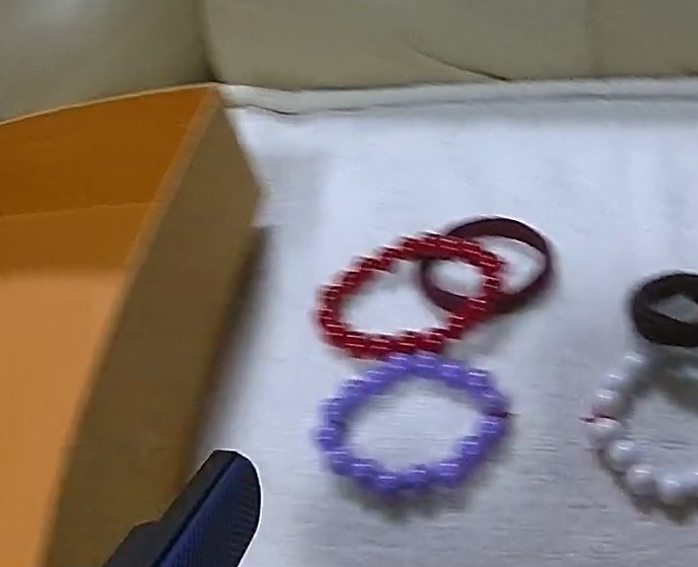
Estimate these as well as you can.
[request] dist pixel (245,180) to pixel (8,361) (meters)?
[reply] 0.140 meters.
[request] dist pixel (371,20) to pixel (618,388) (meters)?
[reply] 0.249 meters.
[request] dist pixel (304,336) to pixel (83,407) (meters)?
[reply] 0.098 meters.
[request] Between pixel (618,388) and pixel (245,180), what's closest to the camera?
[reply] Pixel (618,388).
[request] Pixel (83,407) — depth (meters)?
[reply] 0.159 meters.
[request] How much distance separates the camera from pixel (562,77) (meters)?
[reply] 0.319 meters.
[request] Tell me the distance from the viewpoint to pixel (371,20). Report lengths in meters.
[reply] 0.336 meters.
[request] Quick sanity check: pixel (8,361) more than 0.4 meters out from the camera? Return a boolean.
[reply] False
